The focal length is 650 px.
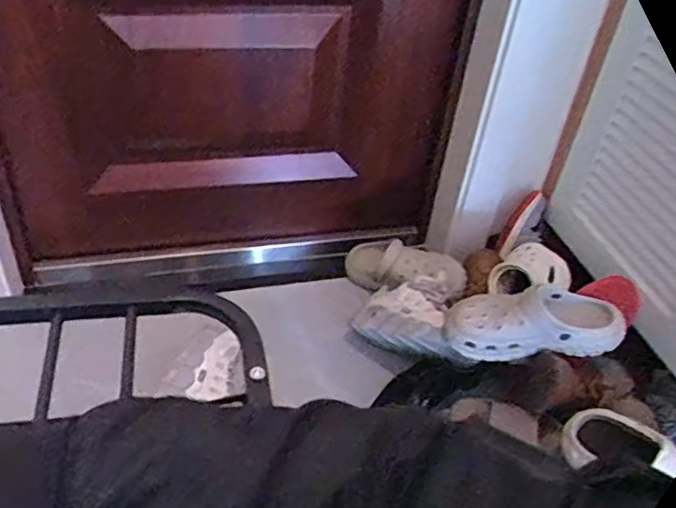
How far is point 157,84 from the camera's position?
1.136 meters

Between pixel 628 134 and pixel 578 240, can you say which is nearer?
pixel 628 134

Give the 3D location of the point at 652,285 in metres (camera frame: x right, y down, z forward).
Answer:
(0.514, 0.052, 1.062)

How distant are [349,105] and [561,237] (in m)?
0.486

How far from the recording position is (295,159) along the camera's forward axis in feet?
4.186

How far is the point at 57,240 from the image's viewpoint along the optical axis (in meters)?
1.220

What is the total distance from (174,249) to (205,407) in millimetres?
1060

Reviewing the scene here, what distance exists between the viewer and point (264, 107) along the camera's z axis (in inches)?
47.76

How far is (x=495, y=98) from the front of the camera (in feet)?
3.698

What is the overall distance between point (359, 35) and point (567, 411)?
0.727 metres

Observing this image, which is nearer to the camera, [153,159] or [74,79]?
[74,79]

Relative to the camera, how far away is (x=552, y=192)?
1.225 m

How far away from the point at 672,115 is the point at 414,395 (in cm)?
60.0

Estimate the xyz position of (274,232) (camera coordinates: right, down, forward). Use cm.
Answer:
(-13.6, -4.5, 137.6)

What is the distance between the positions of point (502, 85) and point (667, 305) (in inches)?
17.51

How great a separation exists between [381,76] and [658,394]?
0.750 meters

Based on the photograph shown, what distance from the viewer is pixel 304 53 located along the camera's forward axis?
1124 mm

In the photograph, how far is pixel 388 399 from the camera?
42.12 inches

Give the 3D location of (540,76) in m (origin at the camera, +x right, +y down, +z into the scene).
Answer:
(0.354, -0.310, 1.137)

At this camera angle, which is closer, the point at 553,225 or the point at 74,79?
the point at 74,79

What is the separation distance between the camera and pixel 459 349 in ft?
3.277
